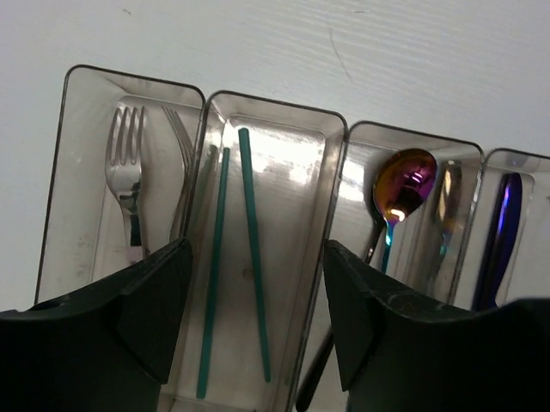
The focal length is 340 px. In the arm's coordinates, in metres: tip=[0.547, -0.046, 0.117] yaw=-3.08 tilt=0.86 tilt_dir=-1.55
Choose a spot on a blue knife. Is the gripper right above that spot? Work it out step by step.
Blue knife: pixel (502, 232)
Spot straight below the gripper: (257, 228)
Gap right in the picture: about 0.179 m
Gap up in the picture: about -0.004 m
Picture right, in the arm's axes = (cos(yaw), sin(yaw)) = (cos(-3.08), sin(-3.08)) = (-0.998, -0.062)
Picture up, in the arm's axes = (-sin(yaw), cos(yaw)) = (0.062, -0.998)
Move = gap right * picture right + gap up * picture up = 0.179 * (-0.998, -0.062) + (-0.004) * (0.062, -0.998) = (-0.179, -0.007) m
New position = tip + move = (0.547, -0.046) + (-0.179, -0.007) = (0.368, -0.053) m
Length of the move = sqrt((-0.179)^2 + (-0.007)^2) = 0.179 m
Lined up (within 0.02 m)? 0.179 >= 0.02, so no
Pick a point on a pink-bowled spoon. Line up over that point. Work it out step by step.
Pink-bowled spoon: pixel (404, 184)
Spot straight below the gripper: (257, 228)
Gap right in the picture: about 0.094 m
Gap up in the picture: about 0.029 m
Picture right, in the arm's axes = (cos(yaw), sin(yaw)) = (cos(-3.08), sin(-3.08)) = (-0.998, -0.062)
Picture up, in the arm's axes = (-sin(yaw), cos(yaw)) = (0.062, -0.998)
Move = gap right * picture right + gap up * picture up = 0.094 * (-0.998, -0.062) + 0.029 * (0.062, -0.998) = (-0.092, -0.035) m
New position = tip + move = (0.547, -0.046) + (-0.092, -0.035) = (0.455, -0.081) m
Length of the move = sqrt((-0.092)^2 + (-0.035)^2) = 0.098 m
Lined up already (within 0.02 m)? 0.098 >= 0.02, so no
